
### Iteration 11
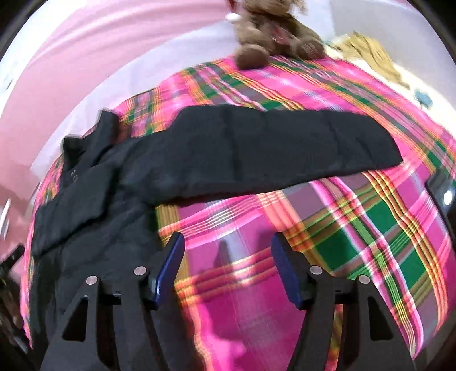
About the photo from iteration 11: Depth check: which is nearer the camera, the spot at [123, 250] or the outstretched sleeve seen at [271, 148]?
the spot at [123, 250]
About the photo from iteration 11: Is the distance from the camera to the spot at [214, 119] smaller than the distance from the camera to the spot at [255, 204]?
no

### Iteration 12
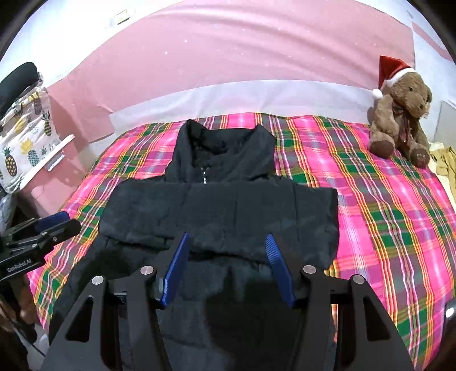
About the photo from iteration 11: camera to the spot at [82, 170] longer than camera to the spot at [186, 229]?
yes
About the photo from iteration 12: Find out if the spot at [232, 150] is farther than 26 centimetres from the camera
yes
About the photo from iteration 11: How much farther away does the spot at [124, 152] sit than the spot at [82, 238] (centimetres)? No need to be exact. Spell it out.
nine centimetres
